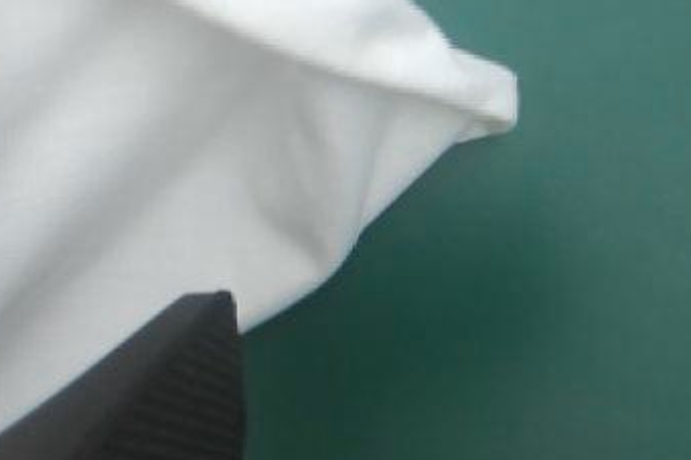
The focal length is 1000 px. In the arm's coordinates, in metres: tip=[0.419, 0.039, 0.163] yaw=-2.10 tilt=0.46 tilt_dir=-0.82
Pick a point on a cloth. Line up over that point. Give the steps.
Cloth: pixel (140, 80)
Spot straight below the gripper: (433, 282)
Gap right in the picture ≈ -0.054 m
Gap up in the picture ≈ 0.038 m
Picture right, in the arm's axes = (cos(yaw), sin(yaw)) = (cos(-2.10), sin(-2.10)) = (-0.505, -0.863)
Picture up, in the arm's axes = (-sin(yaw), cos(yaw)) = (0.863, -0.505)
Move = gap right × picture right + gap up × picture up = -0.054 × (-0.505, -0.863) + 0.038 × (0.863, -0.505) = (0.060, 0.027) m
Target = tip + move = (0.419, 0.039) + (0.060, 0.027) = (0.479, 0.066) m
Distance to move = √(0.060² + 0.027²) = 0.066 m
Lined up before moving (within 0.02 m)? 0.066 ≥ 0.02, so no
